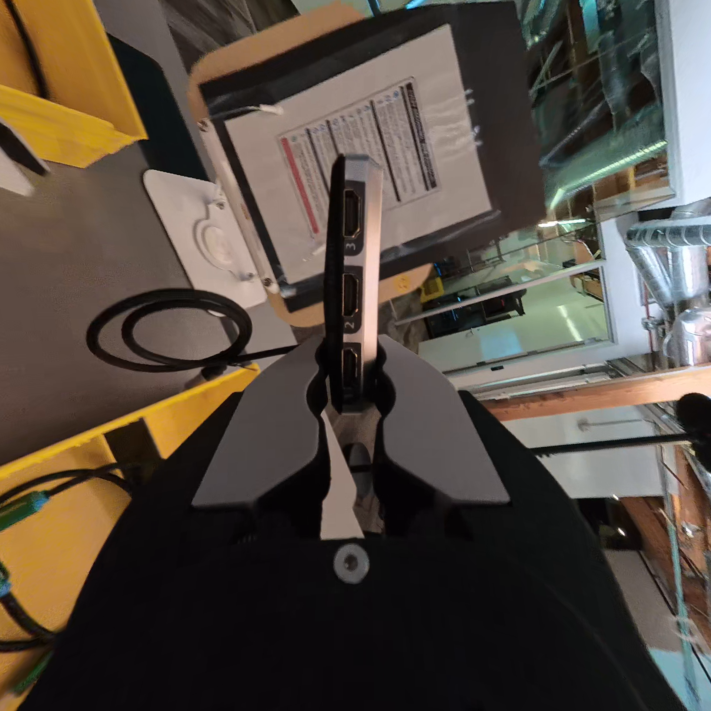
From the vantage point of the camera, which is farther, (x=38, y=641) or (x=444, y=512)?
(x=38, y=641)

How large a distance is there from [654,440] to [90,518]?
2116mm

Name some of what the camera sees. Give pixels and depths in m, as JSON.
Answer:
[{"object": "HDMI switch", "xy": [356, 269], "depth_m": 0.102}, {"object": "worktop", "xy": [77, 269], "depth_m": 0.327}, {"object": "printed board", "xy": [357, 127], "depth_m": 0.366}, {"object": "green plug", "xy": [34, 504], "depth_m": 0.238}]

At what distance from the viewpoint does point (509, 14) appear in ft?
1.312

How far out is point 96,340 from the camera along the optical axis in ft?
0.767

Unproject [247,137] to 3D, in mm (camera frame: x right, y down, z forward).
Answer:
(-133, -268, 367)

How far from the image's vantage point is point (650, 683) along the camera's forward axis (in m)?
0.041

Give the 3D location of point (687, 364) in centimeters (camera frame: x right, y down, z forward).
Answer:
(268.4, 7.6, 240.9)

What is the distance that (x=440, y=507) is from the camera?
63mm

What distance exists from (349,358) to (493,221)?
0.380 meters

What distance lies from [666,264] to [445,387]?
12.625 feet

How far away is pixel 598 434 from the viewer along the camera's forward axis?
4.443 m

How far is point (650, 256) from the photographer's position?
8.767 feet

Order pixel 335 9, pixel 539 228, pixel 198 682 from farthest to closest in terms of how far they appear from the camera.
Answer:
pixel 539 228 > pixel 335 9 > pixel 198 682

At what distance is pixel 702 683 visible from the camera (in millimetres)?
4193

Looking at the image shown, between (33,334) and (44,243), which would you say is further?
(44,243)

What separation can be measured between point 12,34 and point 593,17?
15.429ft

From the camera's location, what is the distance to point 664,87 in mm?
1837
